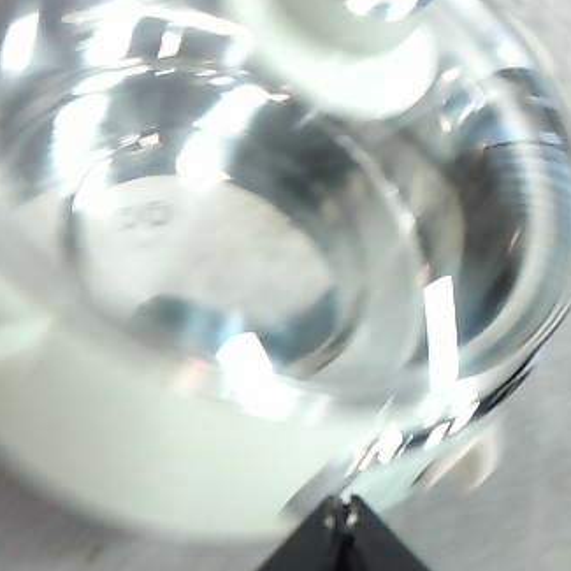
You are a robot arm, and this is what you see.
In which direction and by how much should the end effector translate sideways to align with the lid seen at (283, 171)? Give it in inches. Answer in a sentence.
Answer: The TCP must translate sideways to align with the lid seen at (283, 171), by 1.1 inches to the left.
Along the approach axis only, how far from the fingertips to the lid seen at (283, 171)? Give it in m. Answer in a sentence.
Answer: The gripper's remaining advance to be level with the lid seen at (283, 171) is 0.291 metres.
